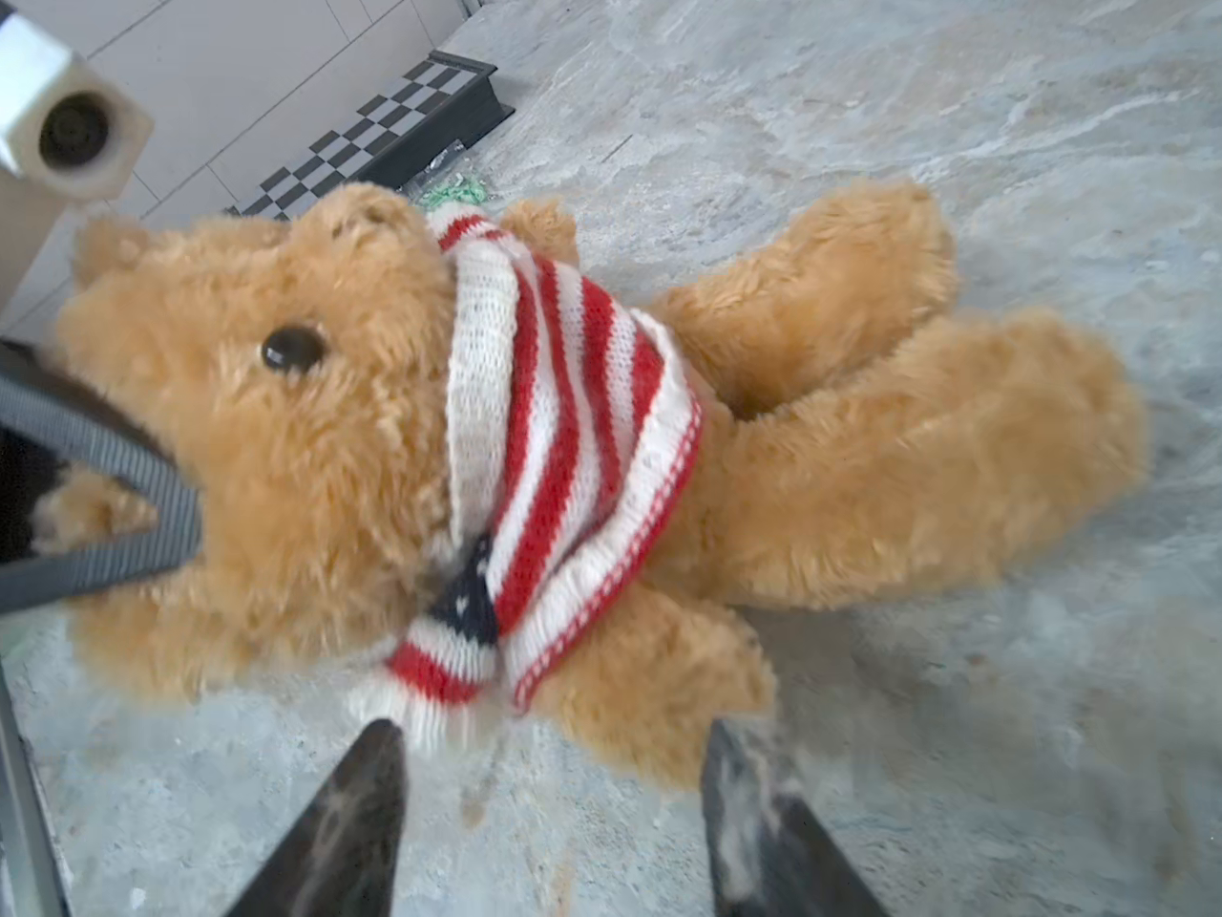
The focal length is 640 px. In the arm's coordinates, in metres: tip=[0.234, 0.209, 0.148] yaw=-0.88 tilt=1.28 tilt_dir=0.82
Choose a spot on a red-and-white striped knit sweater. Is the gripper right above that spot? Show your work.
Red-and-white striped knit sweater: pixel (572, 401)
Where the gripper would land: (717, 912)
Error right in the picture ~ 0.007 m (as if seen from straight overhead; perspective puts the point's pixel left of the landing spot)
Error up in the picture ~ 0.071 m
Picture right, in the arm's axes = (cos(yaw), sin(yaw)) = (cos(-0.88), sin(-0.88)) = (0.637, -0.771)
Picture up, in the arm's axes = (-sin(yaw), cos(yaw)) = (0.771, 0.637)
Move = error right * picture right + error up * picture up = 0.007 * (0.637, -0.771) + 0.071 * (0.771, 0.637) = (0.059, 0.040) m
New position = tip + move = (0.234, 0.209) + (0.059, 0.040) = (0.293, 0.249) m
Distance to move = sqrt(0.059**2 + 0.040**2) = 0.071 m
Lined up (within 0.02 m)? 0.071 >= 0.02, so no
